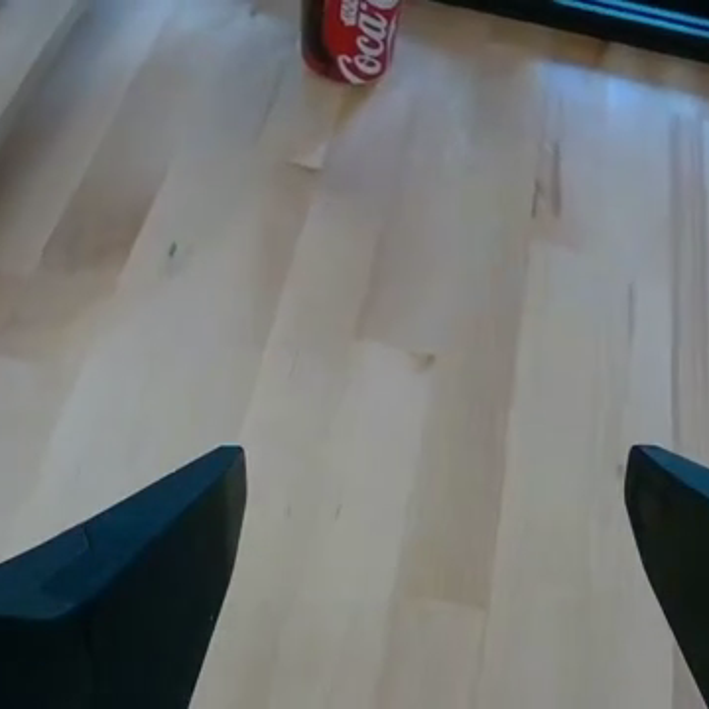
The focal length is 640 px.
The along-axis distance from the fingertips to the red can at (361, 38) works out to 0.36 metres.
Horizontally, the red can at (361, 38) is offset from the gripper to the left.
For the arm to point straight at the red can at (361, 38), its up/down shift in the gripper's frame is 0.11 metres up.
